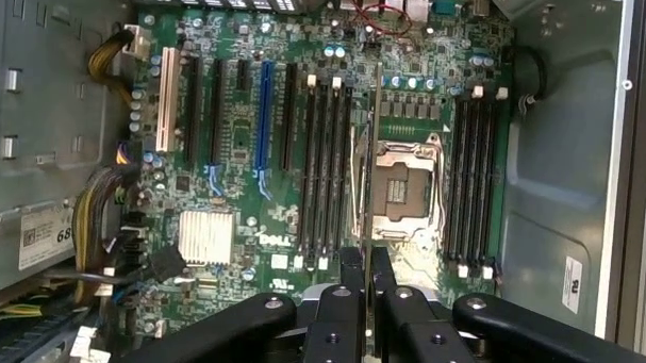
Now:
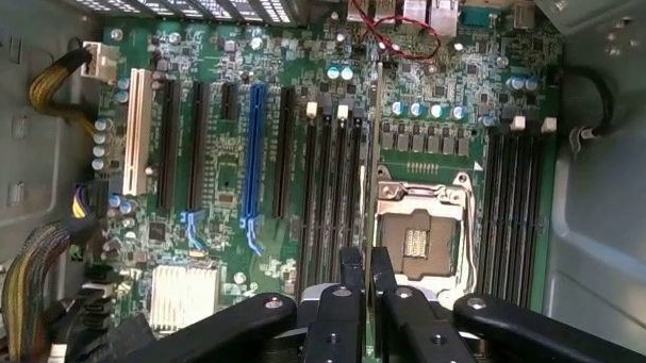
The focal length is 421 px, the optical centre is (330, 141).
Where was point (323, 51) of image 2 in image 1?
[320, 34]
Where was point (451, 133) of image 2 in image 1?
[425, 101]
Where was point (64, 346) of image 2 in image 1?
[112, 269]
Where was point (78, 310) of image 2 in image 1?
[119, 246]
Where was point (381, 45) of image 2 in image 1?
[368, 29]
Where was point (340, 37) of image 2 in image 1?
[334, 23]
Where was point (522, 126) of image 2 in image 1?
[480, 94]
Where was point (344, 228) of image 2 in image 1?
[337, 179]
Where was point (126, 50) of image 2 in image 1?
[157, 33]
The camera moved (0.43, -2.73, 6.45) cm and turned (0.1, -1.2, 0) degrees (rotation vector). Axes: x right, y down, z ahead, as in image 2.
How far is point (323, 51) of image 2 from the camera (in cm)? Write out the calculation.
Match in image 1: (320, 34)
Lens distortion: small
With the camera's turn undone = (320, 34) rotated by (-0.1, 1.2, 0) degrees = (329, 35)
Shift in y = 35 - 51 = -16 px
Pixels from centre = 35 - 141 = -106 px
Depth = (focal length · move down - pixels from centre · move ahead) / shift = (421 · (-2.73) - (-106) · 6.45) / (-16) = (-1149.33 - (-683.7)) / (-16) = -465.63 / (-16) = 29.1 cm
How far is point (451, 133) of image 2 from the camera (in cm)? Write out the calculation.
Match in image 1: (425, 101)
Lens distortion: small
With the camera's turn undone = (425, 101) rotated by (-0.1, 1.2, 0) degrees = (434, 102)
Shift in y = 102 - 133 = -31 px
Pixels from centre = 102 - 141 = -39 px
Depth = (focal length · move down - pixels from centre · move ahead) / shift = (421 · (-2.73) - (-39) · 6.45) / (-31) = (-1149.33 - (-251.55)) / (-31) = -897.78 / (-31) = 29.0 cm
